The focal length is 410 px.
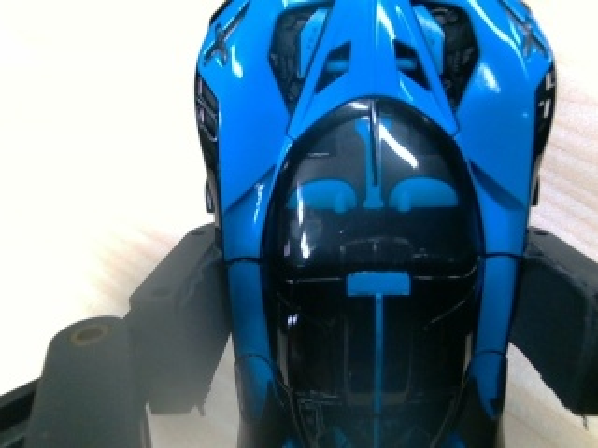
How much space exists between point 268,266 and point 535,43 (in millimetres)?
60

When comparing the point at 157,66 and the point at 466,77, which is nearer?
the point at 466,77

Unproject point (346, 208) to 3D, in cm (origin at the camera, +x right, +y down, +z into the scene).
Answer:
(0.9, -0.3, 7.1)

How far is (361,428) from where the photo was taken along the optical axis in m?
0.074

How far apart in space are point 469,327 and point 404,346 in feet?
0.042

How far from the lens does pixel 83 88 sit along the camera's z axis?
170 mm

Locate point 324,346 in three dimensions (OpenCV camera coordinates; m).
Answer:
(0.005, 0.022, 0.073)

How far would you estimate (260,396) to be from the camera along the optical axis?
80mm

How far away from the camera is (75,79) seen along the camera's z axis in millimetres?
171

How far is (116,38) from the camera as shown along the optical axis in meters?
0.173

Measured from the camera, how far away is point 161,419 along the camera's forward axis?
141 mm

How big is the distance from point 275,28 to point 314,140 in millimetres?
20

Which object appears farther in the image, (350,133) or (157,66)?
(157,66)

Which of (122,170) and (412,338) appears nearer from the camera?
(412,338)

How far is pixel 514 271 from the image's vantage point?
72 millimetres

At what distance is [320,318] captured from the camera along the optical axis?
2.85 inches
